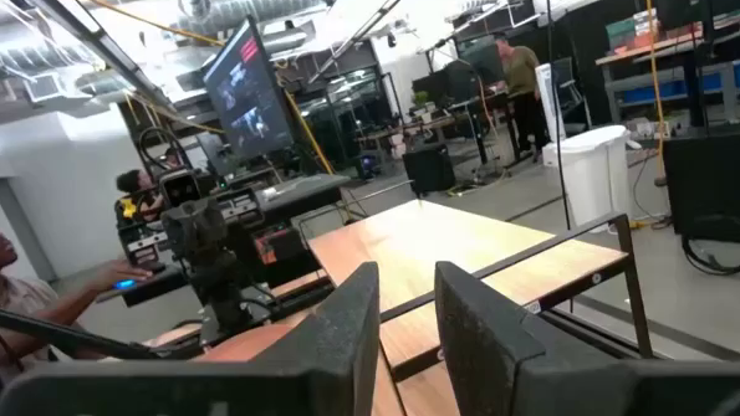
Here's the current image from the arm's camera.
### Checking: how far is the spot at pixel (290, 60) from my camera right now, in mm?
approx. 4776 millimeters

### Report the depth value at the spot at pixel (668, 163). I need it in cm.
approx. 186.9 centimeters

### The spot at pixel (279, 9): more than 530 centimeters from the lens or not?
no

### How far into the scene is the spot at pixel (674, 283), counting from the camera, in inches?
approx. 67.2 inches

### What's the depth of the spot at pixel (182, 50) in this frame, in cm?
approx. 440.2 centimeters

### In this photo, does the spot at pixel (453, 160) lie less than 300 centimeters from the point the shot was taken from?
no

